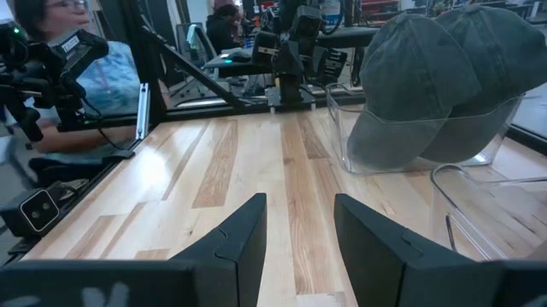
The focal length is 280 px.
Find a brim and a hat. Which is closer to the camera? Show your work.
Brim: pixel (388, 143), depth ≈ 39.9 cm
Hat: pixel (414, 60), depth ≈ 35.1 cm
Depths: 35.1 < 39.9
Answer: hat
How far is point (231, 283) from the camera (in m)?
0.053
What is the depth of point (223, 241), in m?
0.066
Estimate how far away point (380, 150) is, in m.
0.407
